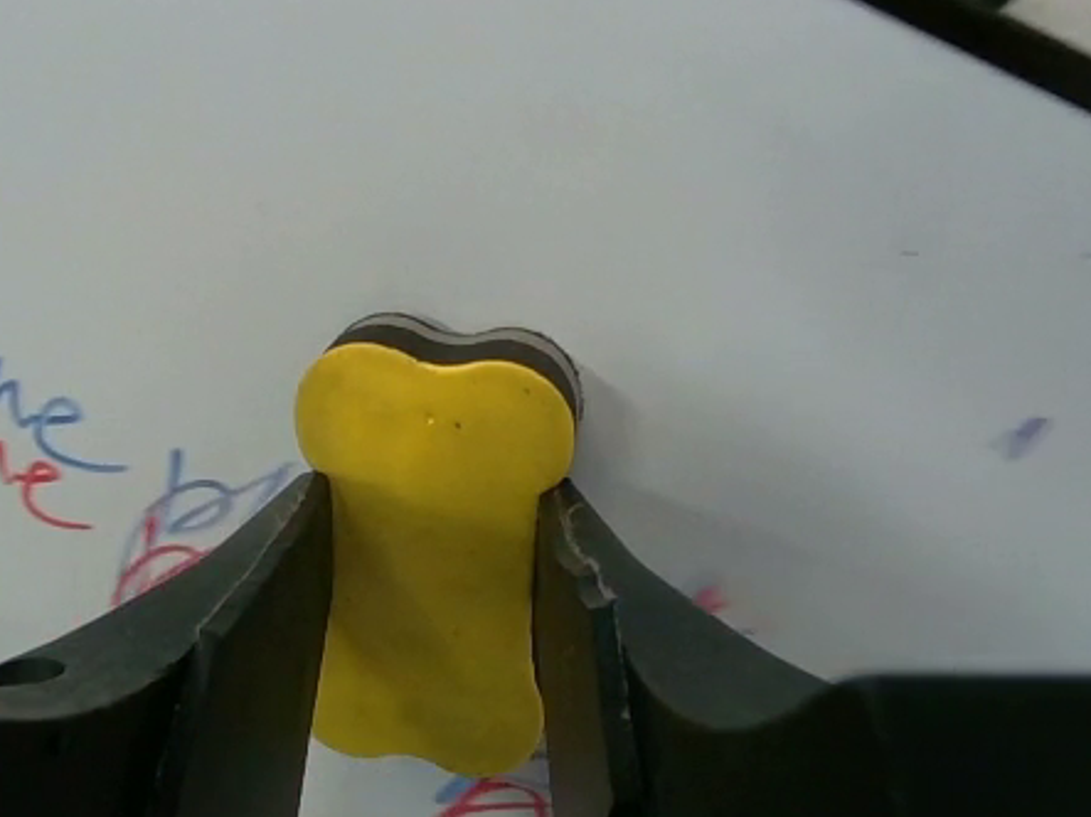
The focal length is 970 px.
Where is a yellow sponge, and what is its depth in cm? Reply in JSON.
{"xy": [439, 434], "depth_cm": 13.4}
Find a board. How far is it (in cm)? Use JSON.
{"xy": [210, 77], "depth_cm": 14.8}
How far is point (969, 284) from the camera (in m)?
0.123
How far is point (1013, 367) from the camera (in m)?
0.124
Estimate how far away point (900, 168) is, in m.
0.121
